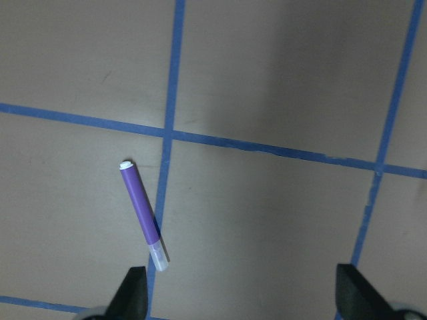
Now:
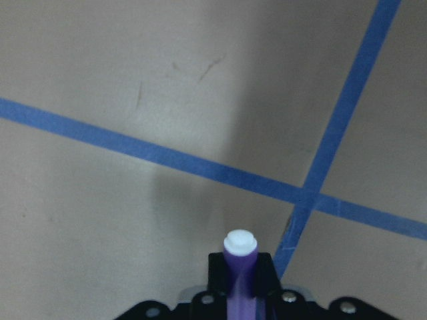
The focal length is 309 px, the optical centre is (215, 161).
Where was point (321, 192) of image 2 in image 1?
[174, 129]
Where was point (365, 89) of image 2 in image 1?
[181, 76]
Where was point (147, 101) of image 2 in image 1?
[81, 96]
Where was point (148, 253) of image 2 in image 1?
[95, 175]
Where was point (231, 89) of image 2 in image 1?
[119, 84]
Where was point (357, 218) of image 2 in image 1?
[196, 141]
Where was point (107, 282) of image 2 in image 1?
[76, 194]
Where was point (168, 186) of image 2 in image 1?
[98, 137]
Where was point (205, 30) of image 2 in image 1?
[101, 60]
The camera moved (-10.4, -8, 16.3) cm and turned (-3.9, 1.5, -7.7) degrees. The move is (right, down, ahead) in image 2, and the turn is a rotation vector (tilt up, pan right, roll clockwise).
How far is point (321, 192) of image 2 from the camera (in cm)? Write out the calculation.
Same point in image 1: (174, 129)
Lens distortion: small
With the camera's turn undone = (174, 129) rotated by (3.9, -1.5, 7.7) degrees = (171, 102)
Shift in x = 171 − 321 = -150 px
Pixels from centre = 171 − 215 = -44 px
Depth = (focal length × move right − pixels from centre × move ahead) ÷ shift = (309 × (-10.4) − (-44) × 16.3) ÷ (-150) = (-3213.6 − (-717.2)) ÷ (-150) = -2496.4 ÷ (-150) = 16.6 cm
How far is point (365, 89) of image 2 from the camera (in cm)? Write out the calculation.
Same point in image 1: (181, 76)
Lens distortion: small
With the camera's turn undone = (181, 76) rotated by (3.9, -1.5, 7.7) degrees = (185, 48)
Shift in x = 185 − 365 = -180 px
Pixels from centre = 185 − 215 = -30 px
Depth = (focal length × move right − pixels from centre × move ahead) ÷ shift = (309 × (-10.4) − (-30) × 16.3) ÷ (-180) = (-3213.6 − (-489)) ÷ (-180) = -2724.6 ÷ (-180) = 15.1 cm
